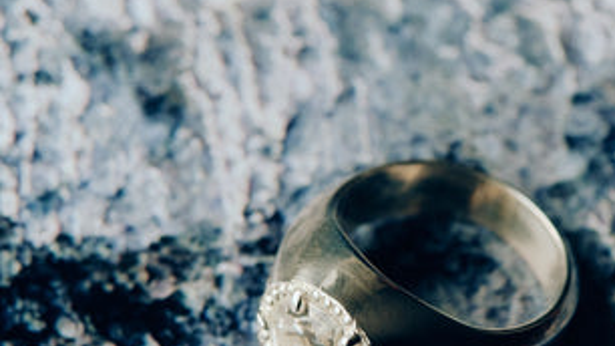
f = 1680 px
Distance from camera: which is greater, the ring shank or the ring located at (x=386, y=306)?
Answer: the ring shank
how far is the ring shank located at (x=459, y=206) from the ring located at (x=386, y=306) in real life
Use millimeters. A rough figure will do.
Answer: 23 mm
